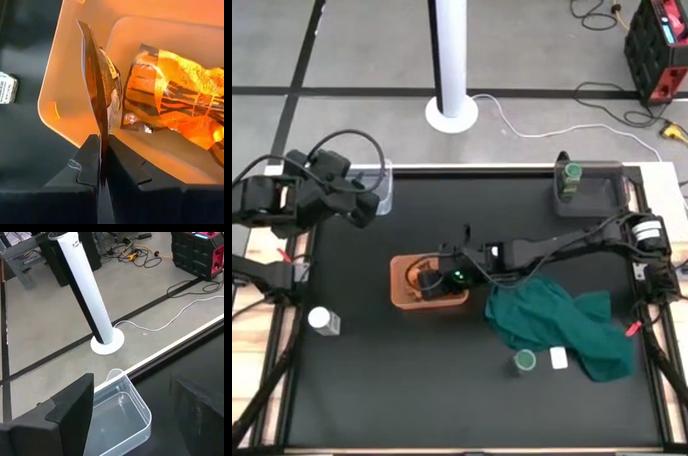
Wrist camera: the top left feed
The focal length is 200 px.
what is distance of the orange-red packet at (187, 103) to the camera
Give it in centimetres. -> About 14.5 centimetres
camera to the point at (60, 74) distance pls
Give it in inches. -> About 7.6 inches
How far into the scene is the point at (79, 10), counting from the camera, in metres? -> About 0.174 metres
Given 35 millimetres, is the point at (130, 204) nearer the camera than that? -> No
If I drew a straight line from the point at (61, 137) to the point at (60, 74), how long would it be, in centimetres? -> About 10.0 centimetres
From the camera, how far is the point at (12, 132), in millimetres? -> About 327 millimetres
